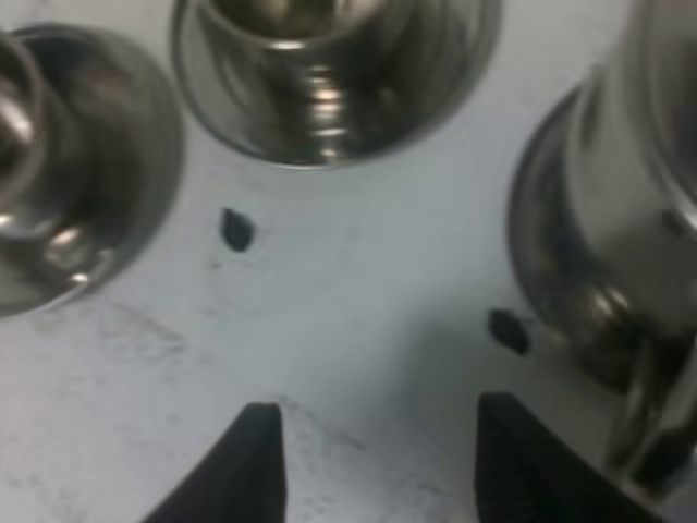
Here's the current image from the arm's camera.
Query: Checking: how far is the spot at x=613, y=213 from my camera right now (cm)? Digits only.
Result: 12.9
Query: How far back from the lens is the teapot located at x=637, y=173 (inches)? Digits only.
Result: 4.5
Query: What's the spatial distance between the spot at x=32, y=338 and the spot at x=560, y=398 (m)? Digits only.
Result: 0.150
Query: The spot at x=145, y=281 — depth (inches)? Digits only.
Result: 7.7
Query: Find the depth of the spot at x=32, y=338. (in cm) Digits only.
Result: 19.8
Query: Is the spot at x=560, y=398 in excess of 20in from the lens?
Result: Nope
